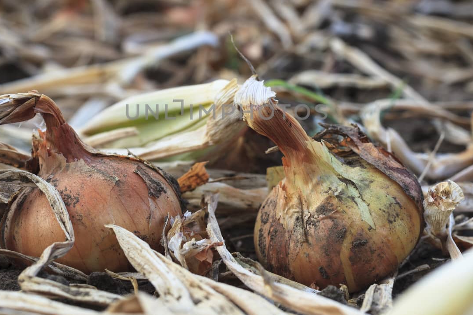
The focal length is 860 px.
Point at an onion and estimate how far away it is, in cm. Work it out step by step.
Position in the image: (331, 203)
Opposite edges: (239, 90), (388, 272)
Apparent size = √((388 − 239)² + (272 − 90)²) = 235 px
Real size ≈ 10.0 cm
Depth = focal length × real size ÷ apparent size = 860 × 10.0 ÷ 235 = 36.6 cm
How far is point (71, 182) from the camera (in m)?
0.37
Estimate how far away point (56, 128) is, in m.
0.38
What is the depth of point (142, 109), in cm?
47.4
